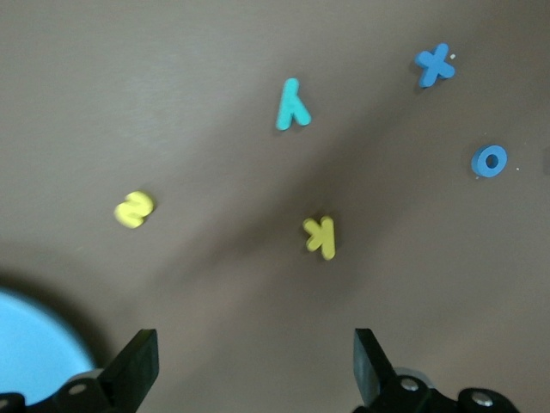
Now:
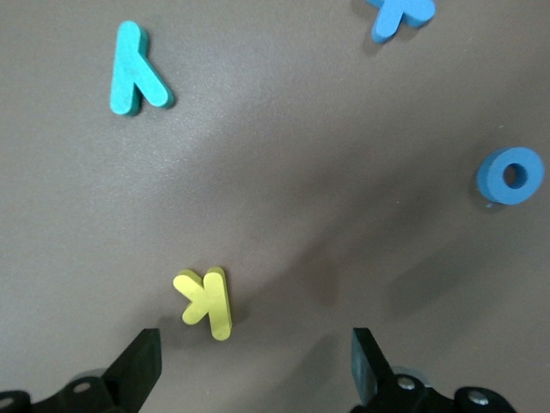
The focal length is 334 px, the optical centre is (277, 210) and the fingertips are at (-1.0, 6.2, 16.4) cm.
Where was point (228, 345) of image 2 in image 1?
[329, 264]
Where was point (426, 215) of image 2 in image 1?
[443, 184]
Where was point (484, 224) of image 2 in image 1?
[474, 188]
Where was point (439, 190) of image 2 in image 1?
[451, 170]
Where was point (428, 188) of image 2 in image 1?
[445, 168]
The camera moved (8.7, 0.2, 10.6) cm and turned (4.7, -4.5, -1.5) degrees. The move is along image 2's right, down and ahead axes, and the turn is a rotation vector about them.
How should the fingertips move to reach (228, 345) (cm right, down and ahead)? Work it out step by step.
Same point in image 1: (329, 264)
Lens distortion: small
Corrected for the turn = (329, 264) rotated by (-4.7, 4.5, 1.5) degrees = (356, 295)
Disparity in x = 356 - 228 = 128 px
Pixels from centre = 356 - 277 = 79 px
Depth = (focal length · move right - pixels from centre · move ahead) / disparity = (334 · 8.7 - 79 · 10.6) / 128 = (2905.8 - 837.4) / 128 = 2068.4 / 128 = 16.2 cm
Right of the camera = (x - centre x) · depth / focal length = (228 - 277) · 16.2 / 334 = -2.4 cm
Down from the camera = (y - centre y) · depth / focal length = (345 - 210) · 16.2 / 334 = 6.5 cm
From the fingertips = (right, down, depth) - fingertips = (-2.4, 6.5, 16.2) - (-1.0, 6.2, 16.4) = (-1.4, 0.3, -0.2) cm
Would closing now pinch that exact spot? yes
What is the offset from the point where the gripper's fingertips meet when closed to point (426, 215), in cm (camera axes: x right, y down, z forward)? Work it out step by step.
Same point in image 1: (443, 184)
Lens distortion: small
Corrected for the turn = (443, 184) rotated by (-4.7, 4.5, 1.5) degrees = (477, 216)
Disparity in x = 477 - 426 = 51 px
Pixels from centre = 477 - 277 = 200 px
Depth = (focal length · move right - pixels from centre · move ahead) / disparity = (334 · 8.7 - 200 · 10.6) / 51 = (2905.8 - 2120) / 51 = 785.8 / 51 = 15.4 cm
Right of the camera = (x - centre x) · depth / focal length = (426 - 277) · 15.4 / 334 = 6.9 cm
Down from the camera = (y - centre y) · depth / focal length = (215 - 210) · 15.4 / 334 = 0.2 cm
From the fingertips = (right, down, depth) - fingertips = (6.9, 0.2, 15.4) - (-1.0, 6.2, 16.4) = (7.9, -6.0, -1.0) cm
Would closing now pinch that exact spot? no
